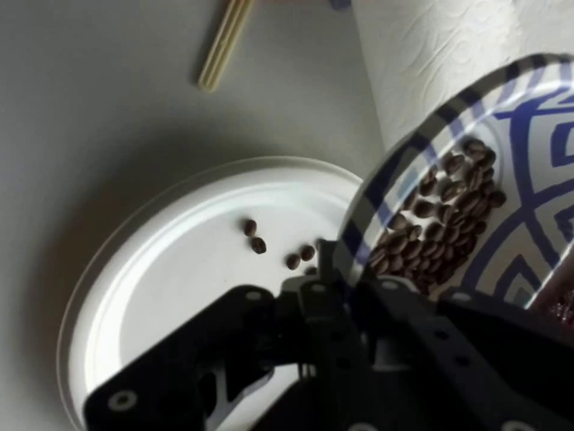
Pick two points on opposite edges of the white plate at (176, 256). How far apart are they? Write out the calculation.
True size ≈ 17.9 cm
Edges: (58, 354), (333, 165)
Apparent size = √((333 - 58)² + (354 - 165)²) = 334 px
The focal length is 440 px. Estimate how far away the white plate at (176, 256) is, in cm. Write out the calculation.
Depth = focal length · true size / apparent size = 440 · 17.9 / 334 = 23.6 cm
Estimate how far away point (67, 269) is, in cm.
21.8
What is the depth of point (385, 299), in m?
0.124
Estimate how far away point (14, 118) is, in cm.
18.5
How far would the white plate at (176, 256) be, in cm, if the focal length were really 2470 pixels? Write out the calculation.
Depth = focal length · true size / apparent size = 2470 · 17.9 / 334 = 132.4 cm
